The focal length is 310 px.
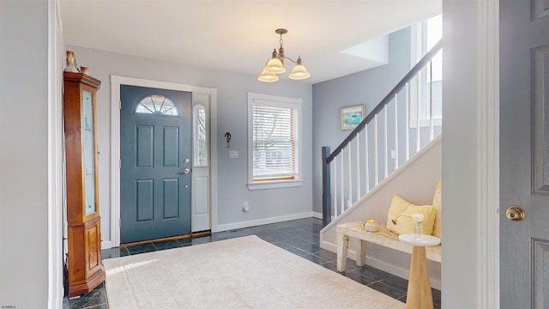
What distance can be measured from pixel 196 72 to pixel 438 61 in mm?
3178

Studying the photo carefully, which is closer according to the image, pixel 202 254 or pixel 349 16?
pixel 349 16

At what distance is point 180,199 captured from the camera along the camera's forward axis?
4.23 metres

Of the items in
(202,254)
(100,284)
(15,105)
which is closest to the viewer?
(15,105)

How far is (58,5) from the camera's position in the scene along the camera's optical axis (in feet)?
8.07

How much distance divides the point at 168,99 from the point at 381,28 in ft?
9.08

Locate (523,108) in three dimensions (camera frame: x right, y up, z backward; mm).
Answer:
(1046, 193, -1289)

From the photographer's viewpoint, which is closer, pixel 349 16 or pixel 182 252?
pixel 349 16

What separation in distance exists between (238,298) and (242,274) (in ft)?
1.56

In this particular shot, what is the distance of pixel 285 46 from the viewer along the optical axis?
3611 millimetres

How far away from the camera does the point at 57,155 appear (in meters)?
1.01

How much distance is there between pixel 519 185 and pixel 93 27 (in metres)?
3.58

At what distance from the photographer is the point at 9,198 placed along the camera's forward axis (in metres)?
0.79

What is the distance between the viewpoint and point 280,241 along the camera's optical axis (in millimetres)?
4008

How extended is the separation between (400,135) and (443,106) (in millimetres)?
2752

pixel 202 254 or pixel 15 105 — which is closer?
pixel 15 105

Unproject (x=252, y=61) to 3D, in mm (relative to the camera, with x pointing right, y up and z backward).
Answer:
(-297, 1262, -4164)

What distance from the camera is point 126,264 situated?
3.15 meters

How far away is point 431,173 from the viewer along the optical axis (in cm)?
265

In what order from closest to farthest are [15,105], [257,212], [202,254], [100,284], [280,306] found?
[15,105], [280,306], [100,284], [202,254], [257,212]

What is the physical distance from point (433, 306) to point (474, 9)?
202 centimetres

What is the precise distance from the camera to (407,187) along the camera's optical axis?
2.85m

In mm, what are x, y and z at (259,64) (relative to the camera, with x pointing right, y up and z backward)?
(-211, 1260, -4316)
